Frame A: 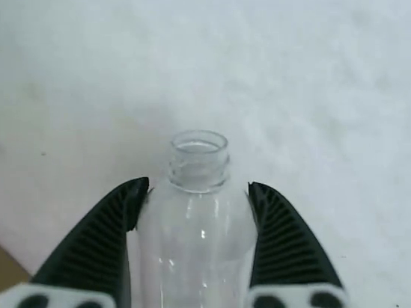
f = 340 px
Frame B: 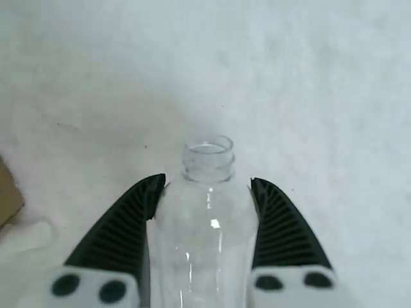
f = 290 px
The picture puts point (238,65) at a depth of 133mm.
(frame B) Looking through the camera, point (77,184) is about 161mm away.
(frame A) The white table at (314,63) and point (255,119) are 31mm apart.
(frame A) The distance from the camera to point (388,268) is 167mm.
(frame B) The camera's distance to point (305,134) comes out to 145mm.
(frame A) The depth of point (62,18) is 129mm.
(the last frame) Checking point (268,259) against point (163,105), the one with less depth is point (268,259).
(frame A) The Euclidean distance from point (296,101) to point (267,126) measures 15mm.
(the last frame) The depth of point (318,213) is 163mm.
